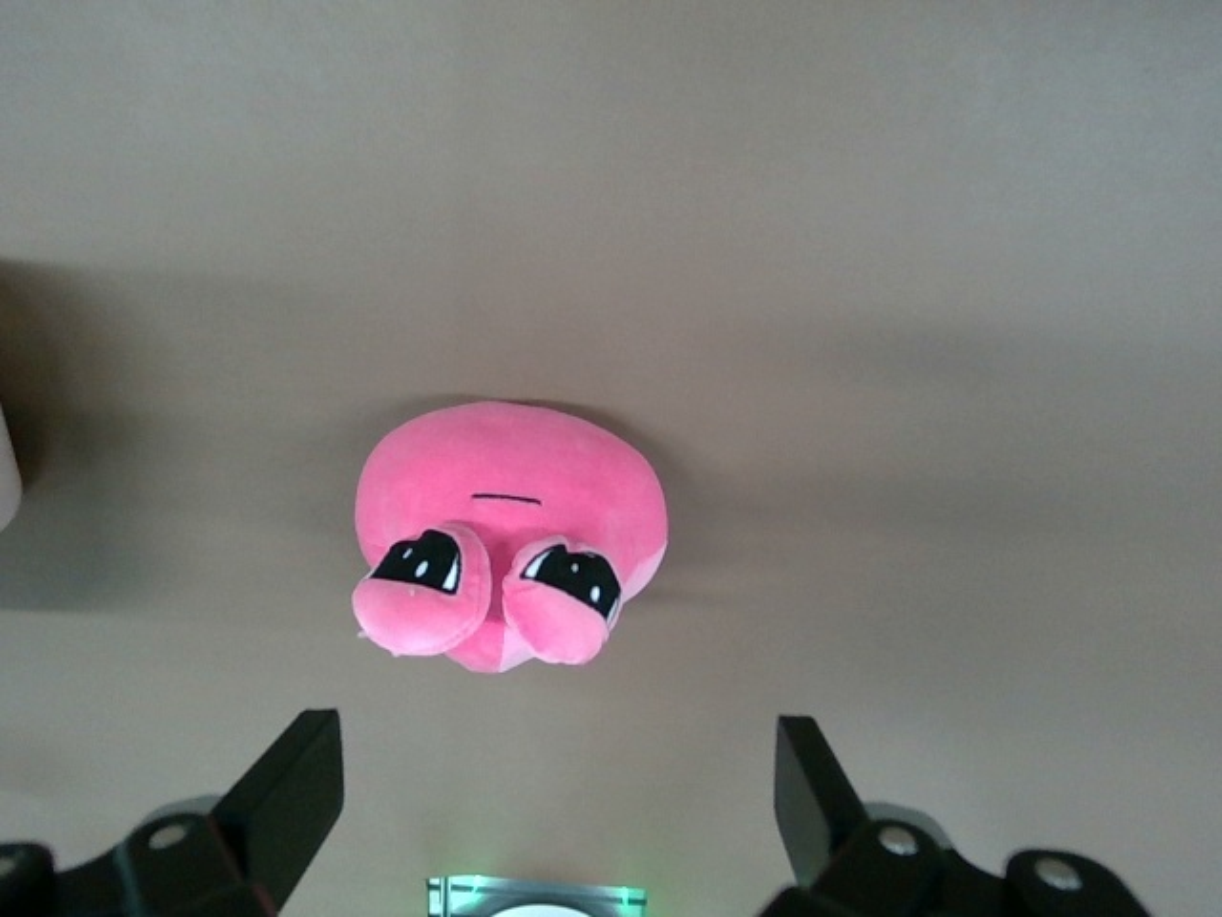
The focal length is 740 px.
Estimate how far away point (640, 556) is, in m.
0.417
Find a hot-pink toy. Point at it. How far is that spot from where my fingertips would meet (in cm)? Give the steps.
Where the fingertips would meet: at (566, 730), depth ≈ 16.4 cm
Hot-pink toy: at (510, 520), depth ≈ 36.1 cm
Ahead = object depth - fingertip depth = 36.1 - 16.4 = 19.7 cm
Right of the fingertips ≈ -4.0 cm
Down from the fingertips ≈ -3.1 cm
Straight-line distance = √(ahead² + right² + down²) = √(19.7² + (-4.0)² + (-3.1)²) = 20.3 cm
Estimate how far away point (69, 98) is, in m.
0.419
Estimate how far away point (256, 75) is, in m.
0.414
